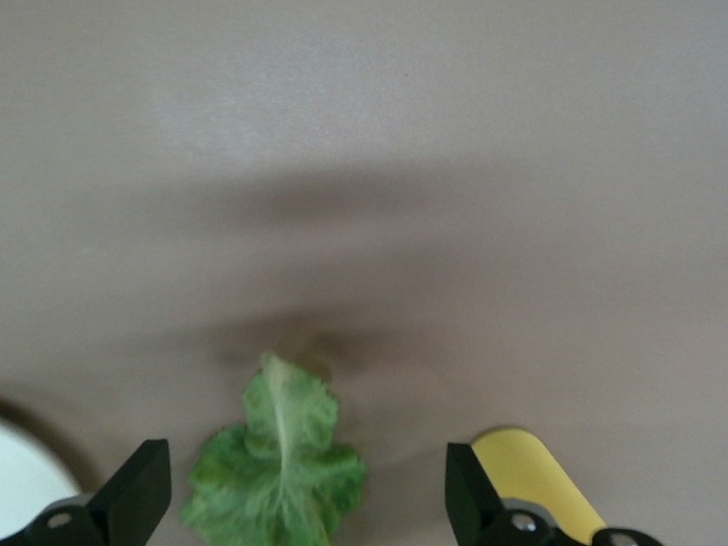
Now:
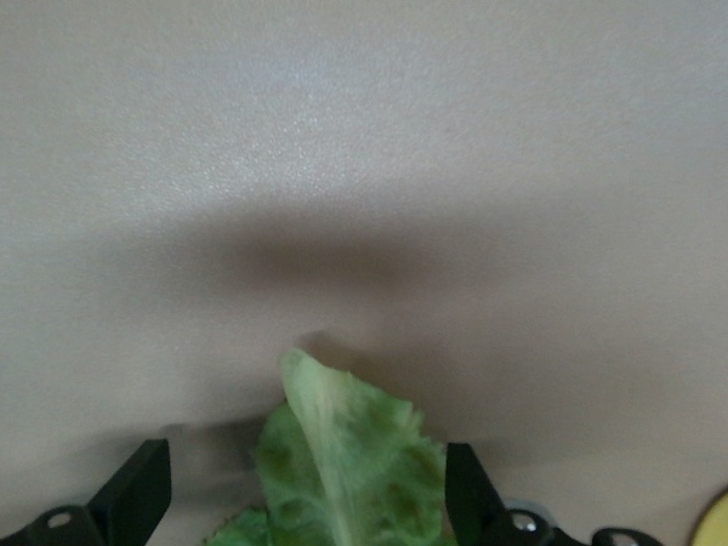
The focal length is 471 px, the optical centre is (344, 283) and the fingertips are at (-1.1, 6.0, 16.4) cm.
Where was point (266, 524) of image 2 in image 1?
[244, 432]
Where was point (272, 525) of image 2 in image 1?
[247, 433]
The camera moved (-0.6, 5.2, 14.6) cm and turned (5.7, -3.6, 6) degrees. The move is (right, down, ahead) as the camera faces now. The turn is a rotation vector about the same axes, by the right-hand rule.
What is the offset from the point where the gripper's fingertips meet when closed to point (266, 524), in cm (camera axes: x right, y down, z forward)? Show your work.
Same point in image 1: (244, 432)
Lens distortion: small, but the point shifts too little to triangulate reliably
Estimated depth ≈ 16.2 cm
Right of the camera = (x - centre x) * depth / focal length = (266 - 344) * 16.2 / 471 = -2.7 cm
Down from the camera = (y - centre y) * depth / focal length = (524 - 283) * 16.2 / 471 = 8.3 cm
From the fingertips = (right, down, depth) - fingertips = (-2.7, 8.3, 16.2) - (-1.1, 6.0, 16.4) = (-1.6, 2.3, -0.2) cm
Would the fingertips close on that exact spot? no
